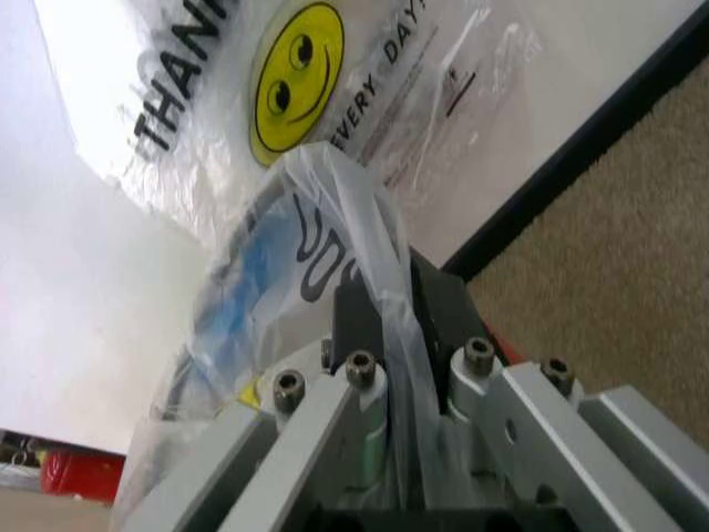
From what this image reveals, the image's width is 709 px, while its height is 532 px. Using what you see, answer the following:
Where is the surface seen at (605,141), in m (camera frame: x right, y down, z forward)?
(0.314, -0.117, 0.440)

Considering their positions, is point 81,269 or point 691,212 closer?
point 691,212

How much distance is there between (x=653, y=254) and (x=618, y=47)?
0.565 feet

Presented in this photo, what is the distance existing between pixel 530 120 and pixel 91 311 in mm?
630

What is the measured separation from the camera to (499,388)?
0.281 ft

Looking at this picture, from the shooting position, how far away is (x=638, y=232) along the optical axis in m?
0.402

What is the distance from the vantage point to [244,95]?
1.038ft

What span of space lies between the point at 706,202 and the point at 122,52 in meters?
0.559

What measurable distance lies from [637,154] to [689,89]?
0.218ft

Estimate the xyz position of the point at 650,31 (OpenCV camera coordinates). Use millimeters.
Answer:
(317, -187, 377)

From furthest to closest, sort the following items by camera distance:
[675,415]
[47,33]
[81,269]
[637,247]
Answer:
[81,269] > [637,247] > [675,415] > [47,33]

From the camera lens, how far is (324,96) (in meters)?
0.332

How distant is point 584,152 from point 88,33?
1.738ft

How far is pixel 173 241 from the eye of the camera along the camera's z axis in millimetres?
466

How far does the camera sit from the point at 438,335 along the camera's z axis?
0.104m

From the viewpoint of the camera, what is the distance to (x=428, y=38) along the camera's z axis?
1.059 feet

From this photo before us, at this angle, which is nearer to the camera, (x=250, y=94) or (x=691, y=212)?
(x=250, y=94)

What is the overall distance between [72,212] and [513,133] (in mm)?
532

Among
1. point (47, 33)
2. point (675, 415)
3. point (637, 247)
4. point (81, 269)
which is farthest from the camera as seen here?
point (81, 269)

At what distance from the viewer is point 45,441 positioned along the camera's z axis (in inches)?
29.34

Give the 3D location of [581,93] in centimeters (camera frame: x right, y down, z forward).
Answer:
(26.2, -14.9, 40.6)

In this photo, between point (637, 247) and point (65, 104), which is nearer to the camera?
point (65, 104)

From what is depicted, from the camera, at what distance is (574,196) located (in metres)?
0.468
